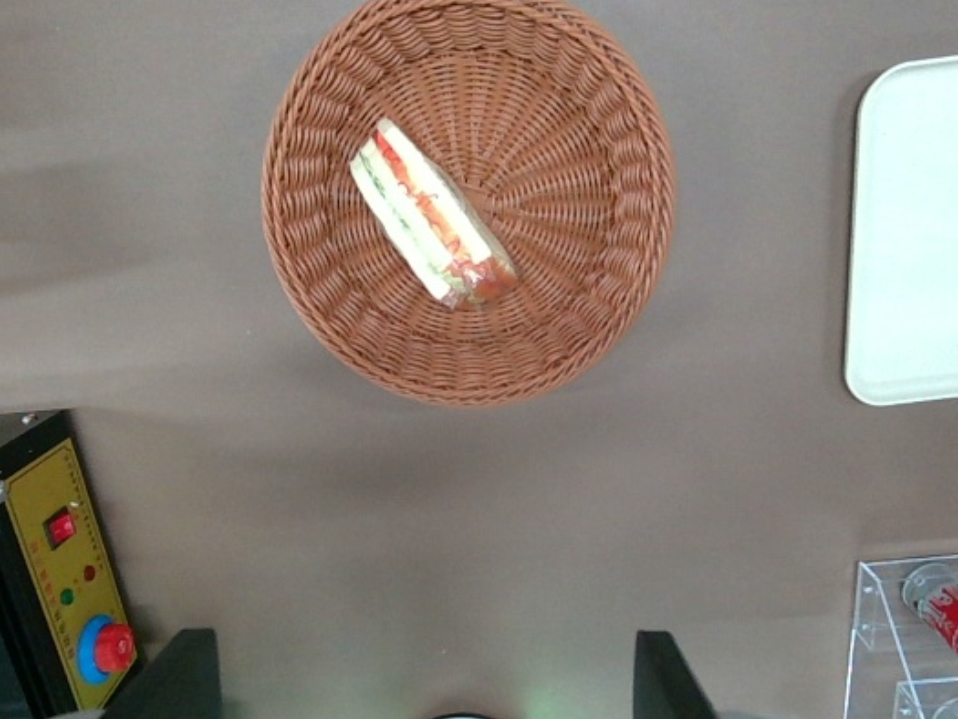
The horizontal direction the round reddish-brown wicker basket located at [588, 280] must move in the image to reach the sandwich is left.
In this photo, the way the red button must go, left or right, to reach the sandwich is right.
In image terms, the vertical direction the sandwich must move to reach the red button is down.
